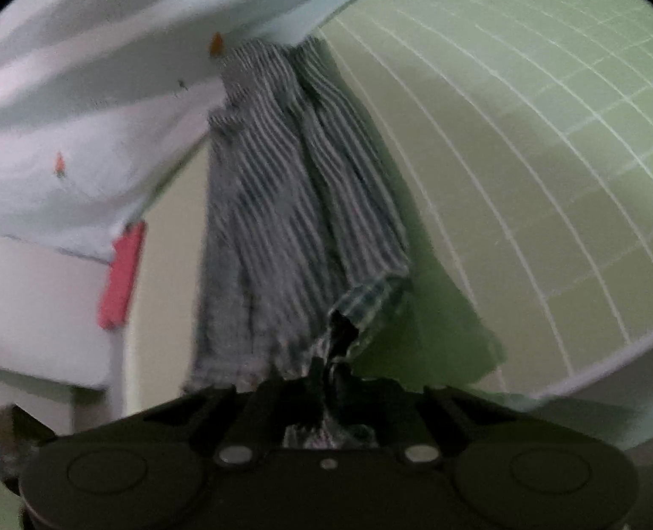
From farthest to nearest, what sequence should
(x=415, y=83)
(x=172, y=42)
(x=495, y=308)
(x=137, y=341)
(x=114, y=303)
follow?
(x=114, y=303)
(x=137, y=341)
(x=172, y=42)
(x=415, y=83)
(x=495, y=308)

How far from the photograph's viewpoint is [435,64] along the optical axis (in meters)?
0.26

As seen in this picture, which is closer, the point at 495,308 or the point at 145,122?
the point at 495,308

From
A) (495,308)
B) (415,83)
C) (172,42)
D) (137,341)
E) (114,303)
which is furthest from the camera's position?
(114,303)

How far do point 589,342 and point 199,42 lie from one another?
682mm

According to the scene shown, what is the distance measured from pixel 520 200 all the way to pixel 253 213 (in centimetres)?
24.5

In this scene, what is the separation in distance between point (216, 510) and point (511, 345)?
0.561ft

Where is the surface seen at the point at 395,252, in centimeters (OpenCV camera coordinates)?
(4.5, -0.8, 20.7)

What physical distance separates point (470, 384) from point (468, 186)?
5.26 inches

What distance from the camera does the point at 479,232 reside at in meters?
0.19

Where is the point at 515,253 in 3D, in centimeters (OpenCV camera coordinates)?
(11.5, -0.9, 17.0)

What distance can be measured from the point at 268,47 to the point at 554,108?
0.49 meters

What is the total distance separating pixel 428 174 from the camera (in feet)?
0.75

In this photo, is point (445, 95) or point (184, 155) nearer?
point (445, 95)

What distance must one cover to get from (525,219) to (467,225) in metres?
0.04

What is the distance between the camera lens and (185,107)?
55.3 cm

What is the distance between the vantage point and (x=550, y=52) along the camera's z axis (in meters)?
0.18

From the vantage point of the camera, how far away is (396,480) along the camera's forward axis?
4.5 cm

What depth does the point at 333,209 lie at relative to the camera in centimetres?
25.9

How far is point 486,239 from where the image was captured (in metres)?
0.18

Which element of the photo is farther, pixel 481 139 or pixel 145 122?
pixel 145 122

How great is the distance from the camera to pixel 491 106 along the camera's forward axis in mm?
209

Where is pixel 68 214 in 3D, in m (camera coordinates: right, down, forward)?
(-0.682, -0.145, 0.624)
